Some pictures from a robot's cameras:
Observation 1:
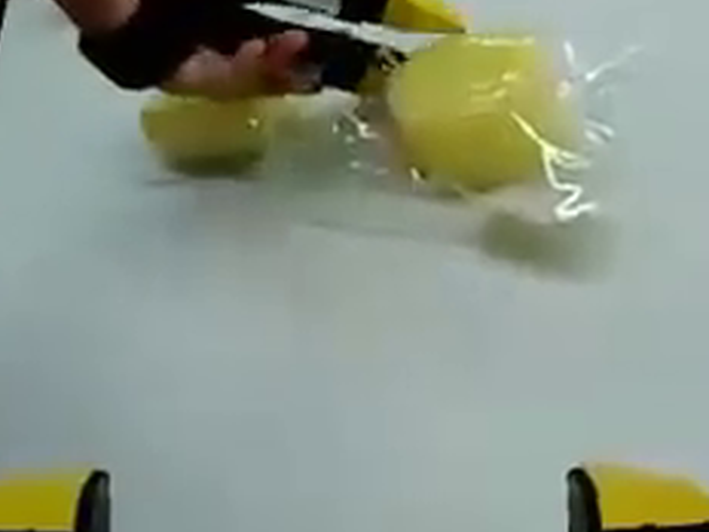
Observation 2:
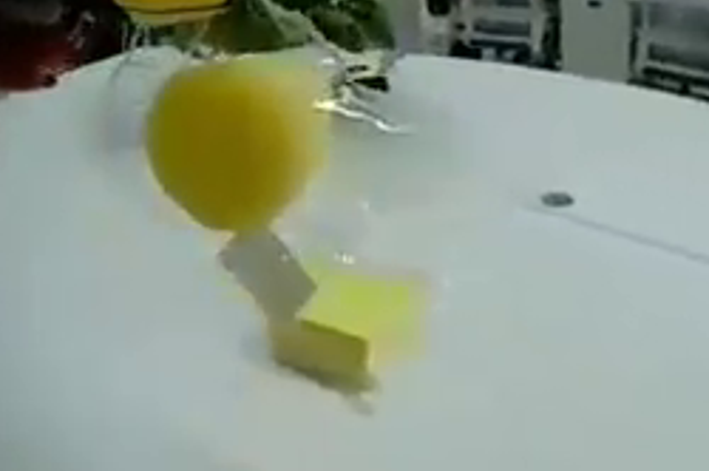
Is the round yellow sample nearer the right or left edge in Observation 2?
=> left
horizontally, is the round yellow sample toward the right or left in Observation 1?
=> right
